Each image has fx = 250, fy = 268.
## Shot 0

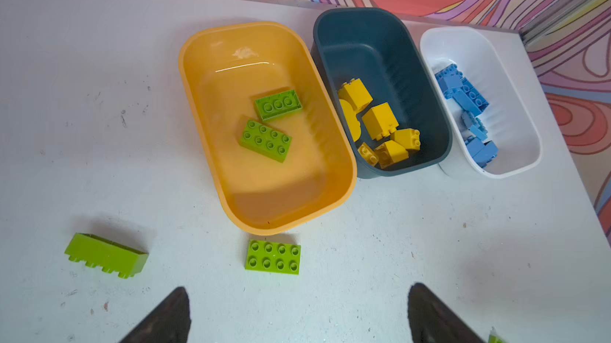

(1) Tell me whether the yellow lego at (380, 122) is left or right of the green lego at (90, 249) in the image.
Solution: right
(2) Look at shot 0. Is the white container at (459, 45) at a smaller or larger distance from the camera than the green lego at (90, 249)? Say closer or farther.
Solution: farther
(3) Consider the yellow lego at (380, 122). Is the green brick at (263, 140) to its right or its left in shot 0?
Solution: left
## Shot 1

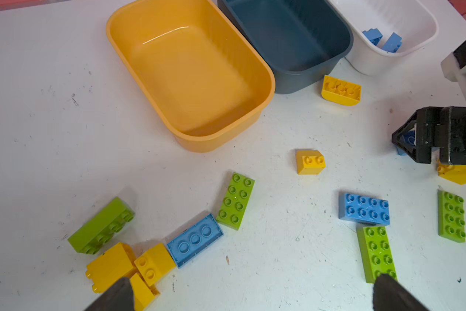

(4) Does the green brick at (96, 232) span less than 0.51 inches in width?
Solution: no
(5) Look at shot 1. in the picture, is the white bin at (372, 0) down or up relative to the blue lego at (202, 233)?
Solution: up
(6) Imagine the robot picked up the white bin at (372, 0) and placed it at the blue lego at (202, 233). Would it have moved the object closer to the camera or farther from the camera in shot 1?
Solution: closer
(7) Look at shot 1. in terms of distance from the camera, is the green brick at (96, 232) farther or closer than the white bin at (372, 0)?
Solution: closer
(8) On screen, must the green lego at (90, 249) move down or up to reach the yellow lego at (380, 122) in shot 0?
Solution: up
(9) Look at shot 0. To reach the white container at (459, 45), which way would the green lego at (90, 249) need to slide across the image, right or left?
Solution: right
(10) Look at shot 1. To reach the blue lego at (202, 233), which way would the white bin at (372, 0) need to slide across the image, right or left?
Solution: left
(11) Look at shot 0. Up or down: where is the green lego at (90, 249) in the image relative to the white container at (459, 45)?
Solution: down
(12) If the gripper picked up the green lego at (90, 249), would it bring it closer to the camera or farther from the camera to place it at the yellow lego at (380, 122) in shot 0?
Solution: farther
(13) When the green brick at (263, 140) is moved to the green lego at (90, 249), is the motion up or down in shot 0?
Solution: down
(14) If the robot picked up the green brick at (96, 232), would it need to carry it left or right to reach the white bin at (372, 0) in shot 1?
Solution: right
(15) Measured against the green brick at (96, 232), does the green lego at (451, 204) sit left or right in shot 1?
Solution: right
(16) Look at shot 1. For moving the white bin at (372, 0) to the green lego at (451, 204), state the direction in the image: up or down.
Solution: down
